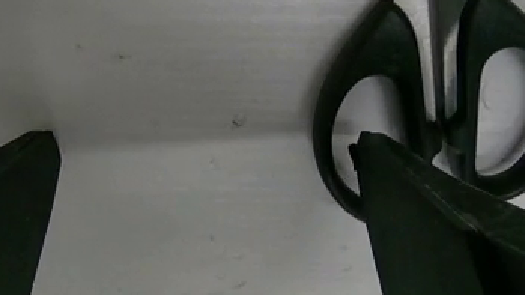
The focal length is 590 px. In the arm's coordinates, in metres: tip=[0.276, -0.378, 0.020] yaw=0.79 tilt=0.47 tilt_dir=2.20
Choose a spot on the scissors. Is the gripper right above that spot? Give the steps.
Scissors: pixel (429, 36)
Spot straight below the gripper: (204, 136)
Gap right in the image ≈ 0.055 m
Gap up in the image ≈ 0.027 m
Image right, in the arm's axes = (cos(yaw), sin(yaw)) = (cos(0.79), sin(0.79)) = (0.704, 0.710)
Image up, in the arm's axes = (-sin(yaw), cos(yaw)) = (-0.710, 0.704)
Move = gap right × image right + gap up × image up = 0.055 × (0.704, 0.710) + 0.027 × (-0.710, 0.704) = (0.020, 0.058) m
New position = tip + move = (0.276, -0.378) + (0.020, 0.058) = (0.296, -0.320) m
Length of the move = √(0.020² + 0.058²) = 0.061 m
Lined up (within 0.02 m)? 0.061 ≥ 0.02, so no
